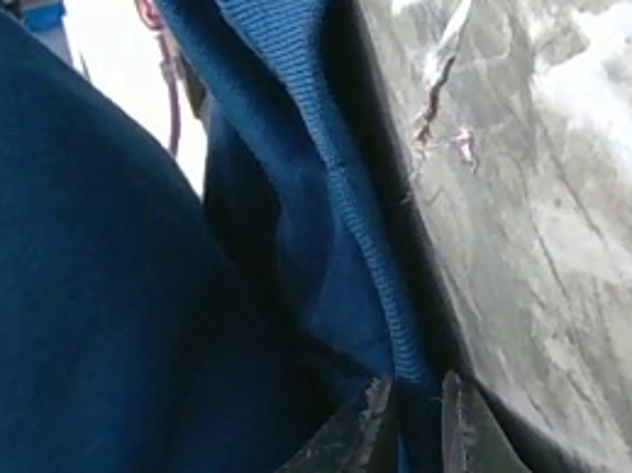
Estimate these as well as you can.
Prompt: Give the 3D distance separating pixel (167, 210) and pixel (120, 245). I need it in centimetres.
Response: 1.3 centimetres

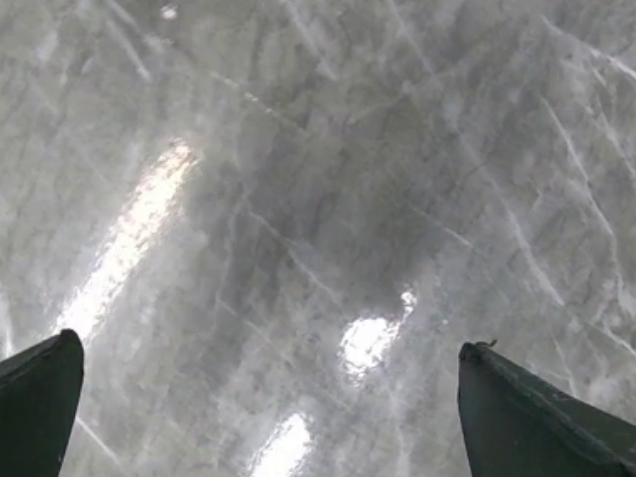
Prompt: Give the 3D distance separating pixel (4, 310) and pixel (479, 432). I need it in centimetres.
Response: 18.1 centimetres

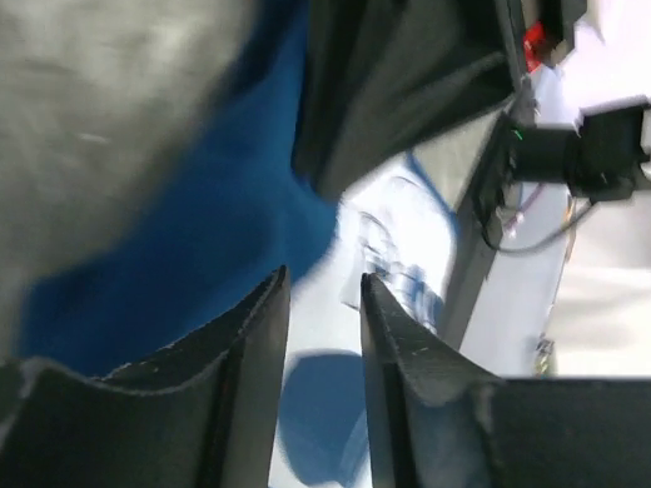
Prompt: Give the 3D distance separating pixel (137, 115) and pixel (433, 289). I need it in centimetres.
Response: 18.9 centimetres

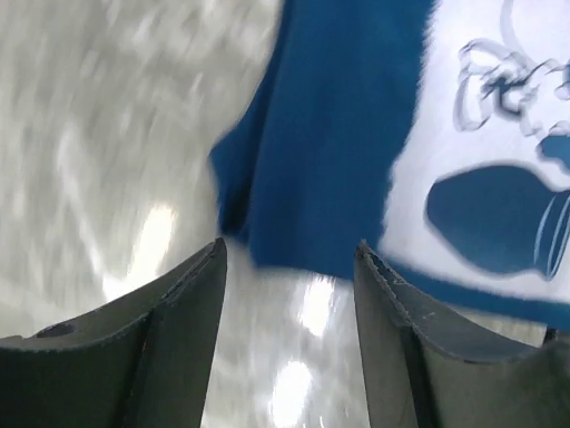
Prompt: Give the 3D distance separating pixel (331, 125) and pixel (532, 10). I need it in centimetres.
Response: 12.6 centimetres

